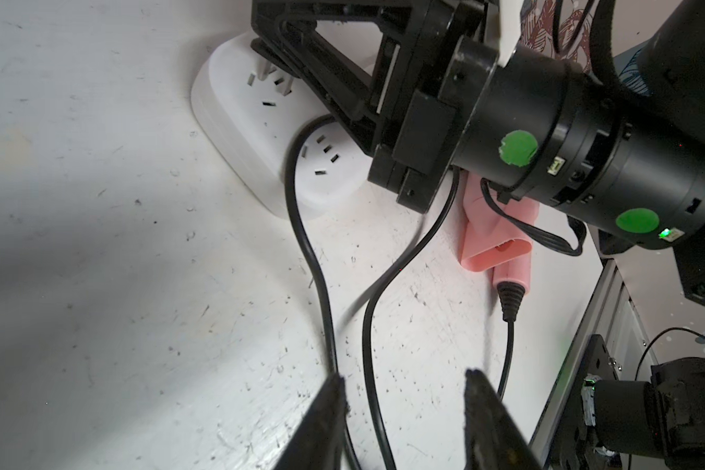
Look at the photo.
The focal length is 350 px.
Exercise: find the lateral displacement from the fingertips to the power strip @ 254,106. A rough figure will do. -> Roughly 7 centimeters to the left for the power strip @ 254,106.
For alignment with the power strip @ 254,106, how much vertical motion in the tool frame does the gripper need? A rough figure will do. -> Estimate: 4 centimeters up.
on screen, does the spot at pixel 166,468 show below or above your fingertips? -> The spot at pixel 166,468 appears below the fingertips in the frame.
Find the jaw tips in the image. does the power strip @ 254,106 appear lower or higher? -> The power strip @ 254,106 is higher in the image.
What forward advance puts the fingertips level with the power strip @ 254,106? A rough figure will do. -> 11 centimeters from the fingertips.
